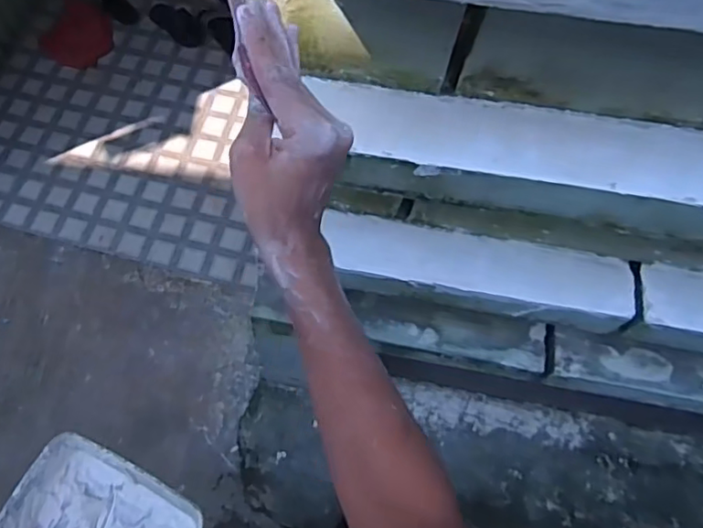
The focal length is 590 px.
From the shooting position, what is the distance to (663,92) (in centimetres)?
62.3

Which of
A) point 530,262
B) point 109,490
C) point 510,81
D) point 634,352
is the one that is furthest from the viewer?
point 634,352

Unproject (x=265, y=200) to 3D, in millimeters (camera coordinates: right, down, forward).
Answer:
(-57, -41, 369)

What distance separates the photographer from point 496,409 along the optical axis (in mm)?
1600

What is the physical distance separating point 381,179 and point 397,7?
176mm

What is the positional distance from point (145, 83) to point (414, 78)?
1690 millimetres

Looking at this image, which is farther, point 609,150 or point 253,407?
point 253,407

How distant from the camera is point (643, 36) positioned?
1.878ft

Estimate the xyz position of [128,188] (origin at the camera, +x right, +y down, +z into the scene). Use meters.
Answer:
(-0.745, -0.249, 1.837)

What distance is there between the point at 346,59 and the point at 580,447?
52.34 inches

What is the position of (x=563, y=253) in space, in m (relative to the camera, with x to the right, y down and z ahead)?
(0.300, -0.018, 0.916)

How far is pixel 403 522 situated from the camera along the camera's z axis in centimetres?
41.0

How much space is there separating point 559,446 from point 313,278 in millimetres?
1397

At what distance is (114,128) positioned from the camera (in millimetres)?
1936

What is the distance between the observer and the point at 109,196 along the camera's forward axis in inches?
71.53

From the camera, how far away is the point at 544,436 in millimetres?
1606

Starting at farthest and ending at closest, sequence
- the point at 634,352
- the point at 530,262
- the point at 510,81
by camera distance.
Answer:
the point at 634,352, the point at 530,262, the point at 510,81

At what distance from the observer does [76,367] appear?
1582 mm

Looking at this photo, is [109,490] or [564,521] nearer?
[109,490]

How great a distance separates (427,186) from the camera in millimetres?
645

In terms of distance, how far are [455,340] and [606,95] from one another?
60.6cm

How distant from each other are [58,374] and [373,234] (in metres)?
1.15

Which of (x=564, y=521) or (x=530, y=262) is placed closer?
(x=530, y=262)
